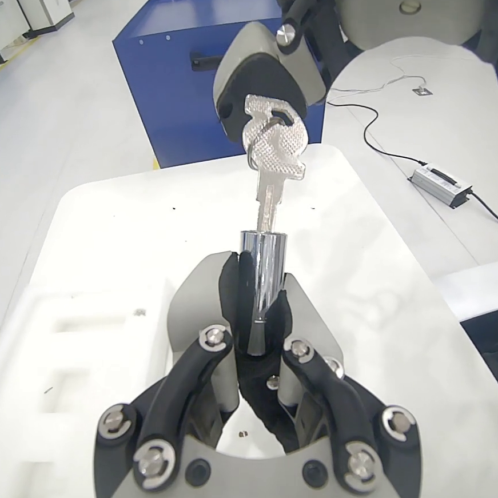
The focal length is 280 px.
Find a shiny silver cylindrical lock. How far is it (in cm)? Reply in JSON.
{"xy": [261, 249], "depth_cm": 10.5}
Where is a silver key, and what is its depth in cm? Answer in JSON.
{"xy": [274, 146], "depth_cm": 10.4}
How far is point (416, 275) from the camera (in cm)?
38.5
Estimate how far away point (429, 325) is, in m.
0.341
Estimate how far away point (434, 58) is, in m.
2.501
